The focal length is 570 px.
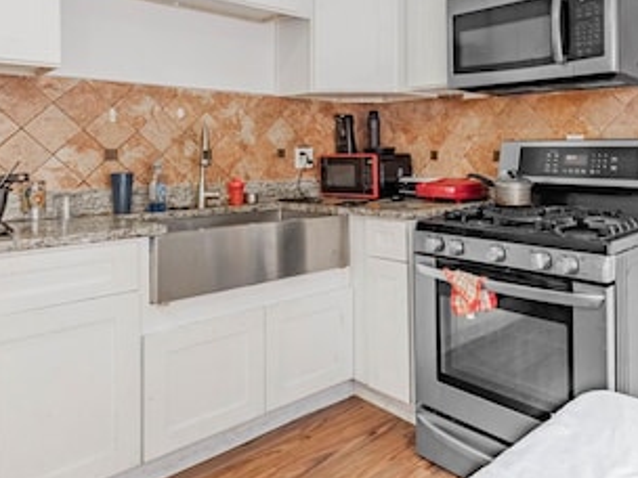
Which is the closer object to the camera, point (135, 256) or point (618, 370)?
point (618, 370)

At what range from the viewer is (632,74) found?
187 centimetres

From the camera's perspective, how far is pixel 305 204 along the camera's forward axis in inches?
112

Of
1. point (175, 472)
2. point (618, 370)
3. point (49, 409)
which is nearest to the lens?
point (618, 370)

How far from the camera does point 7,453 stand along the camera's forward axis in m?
1.89

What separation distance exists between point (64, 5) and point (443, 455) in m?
2.31

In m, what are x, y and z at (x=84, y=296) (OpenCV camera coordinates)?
(-0.70, 0.16, 1.96)

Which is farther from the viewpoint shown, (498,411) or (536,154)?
(536,154)

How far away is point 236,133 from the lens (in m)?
2.90

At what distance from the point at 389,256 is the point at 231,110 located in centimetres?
112

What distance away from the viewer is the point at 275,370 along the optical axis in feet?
8.01

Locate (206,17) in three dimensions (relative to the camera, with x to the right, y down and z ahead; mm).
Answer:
(-527, -1082, 2751)

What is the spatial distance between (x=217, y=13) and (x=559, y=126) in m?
1.73

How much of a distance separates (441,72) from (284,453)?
5.72 feet

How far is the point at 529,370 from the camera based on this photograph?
188 cm

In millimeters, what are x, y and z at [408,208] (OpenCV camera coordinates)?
(403, -138, 2445)

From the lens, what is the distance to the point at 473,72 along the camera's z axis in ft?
7.47

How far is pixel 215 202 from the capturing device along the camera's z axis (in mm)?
2824

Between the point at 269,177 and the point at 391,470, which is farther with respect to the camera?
the point at 269,177

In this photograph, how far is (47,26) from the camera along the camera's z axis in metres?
2.03

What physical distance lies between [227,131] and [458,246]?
1.39 m

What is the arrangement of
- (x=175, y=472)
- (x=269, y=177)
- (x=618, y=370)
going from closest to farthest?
(x=618, y=370), (x=175, y=472), (x=269, y=177)

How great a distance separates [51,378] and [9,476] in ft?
0.90
